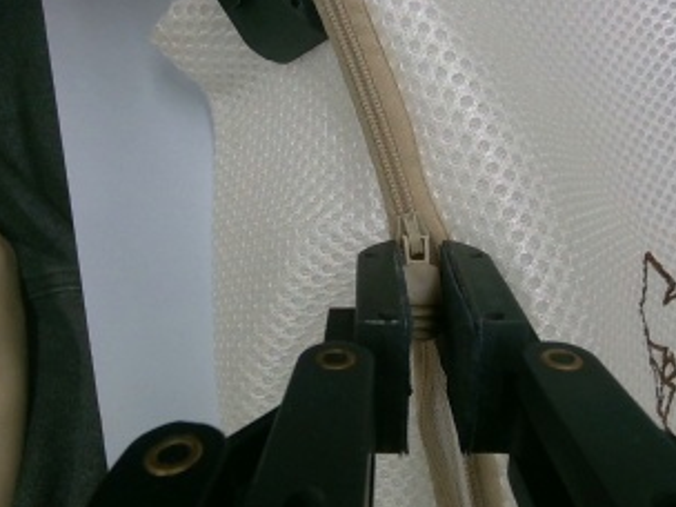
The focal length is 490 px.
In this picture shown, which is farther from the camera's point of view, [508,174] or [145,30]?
[145,30]

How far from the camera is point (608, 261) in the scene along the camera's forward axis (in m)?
0.15

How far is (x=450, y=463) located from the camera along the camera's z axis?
9.6 centimetres

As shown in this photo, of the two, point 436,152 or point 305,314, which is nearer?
point 436,152

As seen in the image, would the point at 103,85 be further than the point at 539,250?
Yes

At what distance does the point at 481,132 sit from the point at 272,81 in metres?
0.08

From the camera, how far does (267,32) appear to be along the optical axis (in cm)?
13.2

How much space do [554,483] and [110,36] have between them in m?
0.19

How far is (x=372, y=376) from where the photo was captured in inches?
2.62

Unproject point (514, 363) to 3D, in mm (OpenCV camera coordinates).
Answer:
(27, 17, 71)

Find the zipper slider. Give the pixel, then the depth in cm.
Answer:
(414,243), 9.6 cm

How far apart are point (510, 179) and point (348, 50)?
43 mm

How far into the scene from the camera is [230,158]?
0.529ft

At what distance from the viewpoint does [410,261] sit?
0.10 meters

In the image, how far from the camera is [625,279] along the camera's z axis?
0.498 ft

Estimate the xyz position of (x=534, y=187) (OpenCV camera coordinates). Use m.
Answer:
(0.042, -0.014, 0.099)

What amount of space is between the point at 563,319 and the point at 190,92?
0.472 ft

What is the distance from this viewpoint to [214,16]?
14.7 centimetres
